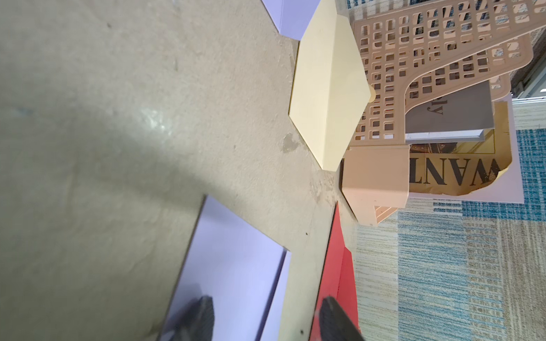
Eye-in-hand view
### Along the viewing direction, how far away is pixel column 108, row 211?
The range from the camera to pixel column 108, row 211 is 6.0 centimetres.

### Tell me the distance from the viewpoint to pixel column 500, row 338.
Pixel column 500, row 338 sits 49.8 centimetres from the camera.

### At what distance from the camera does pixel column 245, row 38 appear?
Pixel column 245, row 38 appears at a camera distance of 11.9 centimetres.

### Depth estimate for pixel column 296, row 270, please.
Seen from the camera, pixel column 296, row 270 lies at a depth of 18.8 centimetres.

